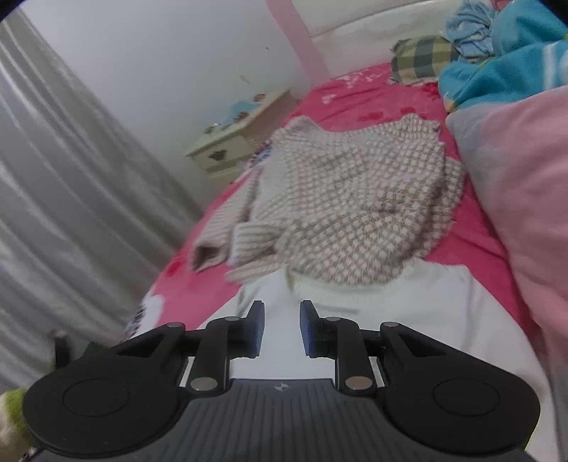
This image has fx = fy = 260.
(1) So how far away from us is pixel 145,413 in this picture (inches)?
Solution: That's 1.6 inches.
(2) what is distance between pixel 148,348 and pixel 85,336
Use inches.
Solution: Looks like 59.7 inches.
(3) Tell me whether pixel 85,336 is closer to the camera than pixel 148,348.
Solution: no
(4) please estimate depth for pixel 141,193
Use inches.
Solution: Pixel 141,193 sits about 48.3 inches away.
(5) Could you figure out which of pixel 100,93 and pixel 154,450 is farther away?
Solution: Farther: pixel 100,93
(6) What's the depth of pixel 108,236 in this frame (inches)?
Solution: Looks like 44.8 inches.
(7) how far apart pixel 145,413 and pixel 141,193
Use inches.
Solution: Straight line: 55.5 inches.
